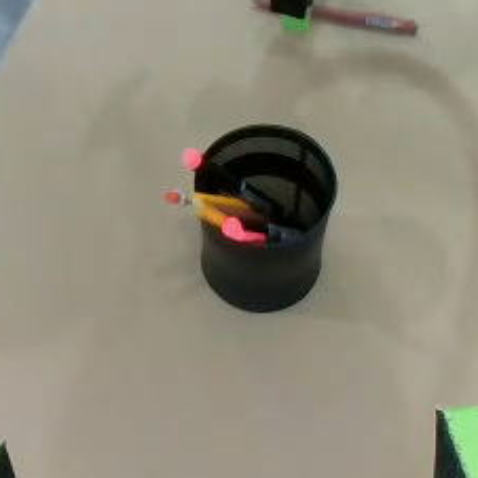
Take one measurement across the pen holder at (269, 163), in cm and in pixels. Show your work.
True size ~ 12.1 cm
Opposite edges: (265, 125), (265, 311)
Size in the image = 311 - 125 = 186 px
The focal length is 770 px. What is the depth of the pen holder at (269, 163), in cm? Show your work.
Depth = focal length * true size / size in the image = 770 * 12.1 / 186 = 50.1 cm
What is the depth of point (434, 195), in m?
0.547
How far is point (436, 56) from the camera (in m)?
0.609
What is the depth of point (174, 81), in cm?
60.0
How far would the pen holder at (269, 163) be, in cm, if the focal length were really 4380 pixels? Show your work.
Depth = focal length * true size / size in the image = 4380 * 12.1 / 186 = 284.9 cm
